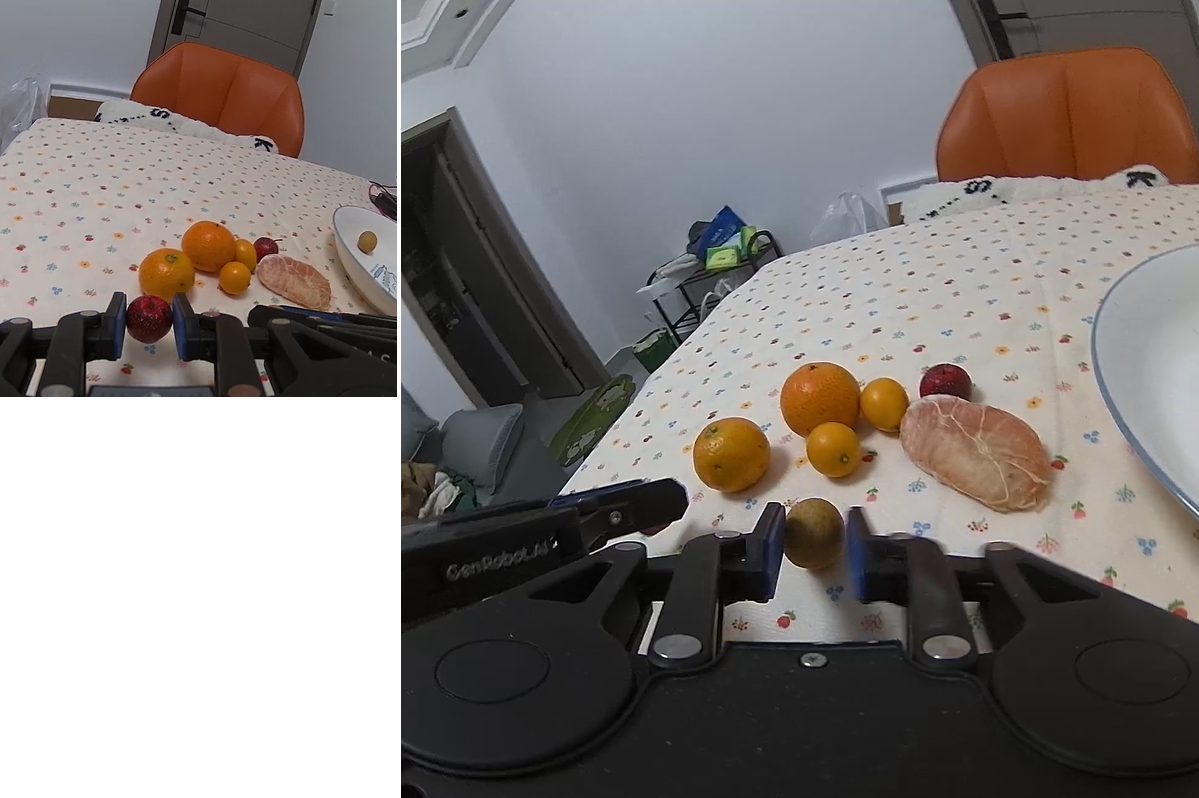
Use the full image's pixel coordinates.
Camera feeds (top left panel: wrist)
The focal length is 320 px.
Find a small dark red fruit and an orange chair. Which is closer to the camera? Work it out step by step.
Small dark red fruit: at (149, 318), depth ≈ 13.7 cm
Orange chair: at (223, 99), depth ≈ 84.2 cm
Compare the depths: 13.7 < 84.2
Closer: small dark red fruit
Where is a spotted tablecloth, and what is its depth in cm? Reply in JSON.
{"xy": [86, 204], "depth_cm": 30.0}
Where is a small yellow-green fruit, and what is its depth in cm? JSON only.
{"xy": [367, 241], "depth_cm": 32.4}
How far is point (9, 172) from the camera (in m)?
0.317
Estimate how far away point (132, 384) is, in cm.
16.4
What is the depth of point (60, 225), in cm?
26.5
